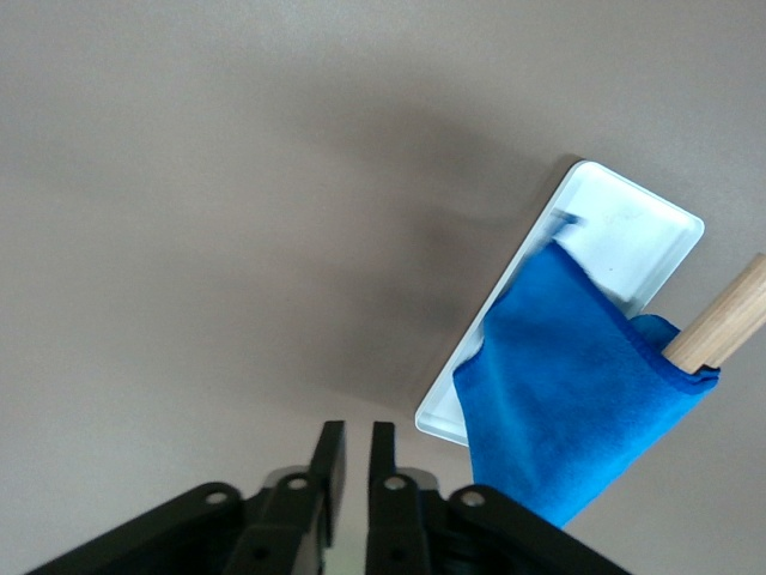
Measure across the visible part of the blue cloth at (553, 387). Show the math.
Physical size ≈ 12.3 cm
Edge pixels: (485, 335), (640, 454)
Size in pixels = √((640 − 485)² + (454 − 335)²) = 195 px
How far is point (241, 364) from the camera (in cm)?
36.0
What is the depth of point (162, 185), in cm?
29.6
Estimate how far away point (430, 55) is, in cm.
26.9
